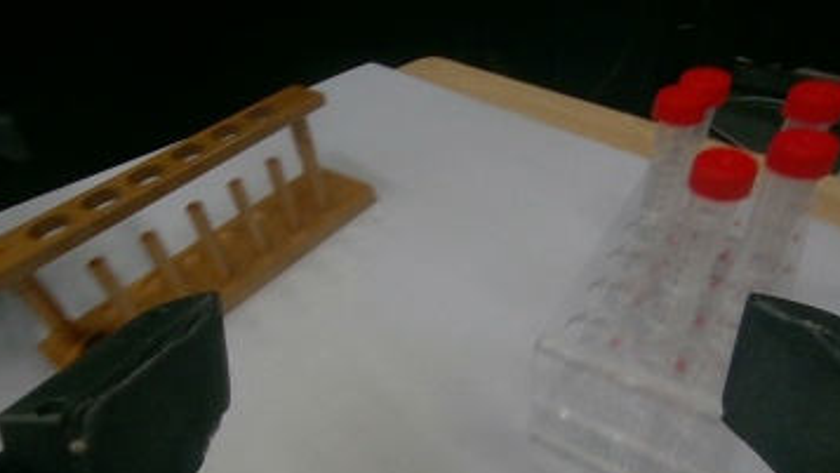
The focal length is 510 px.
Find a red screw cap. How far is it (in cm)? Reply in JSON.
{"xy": [678, 104], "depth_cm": 21.8}
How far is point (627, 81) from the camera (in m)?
1.488
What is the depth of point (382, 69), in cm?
62.3
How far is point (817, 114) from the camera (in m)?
0.209
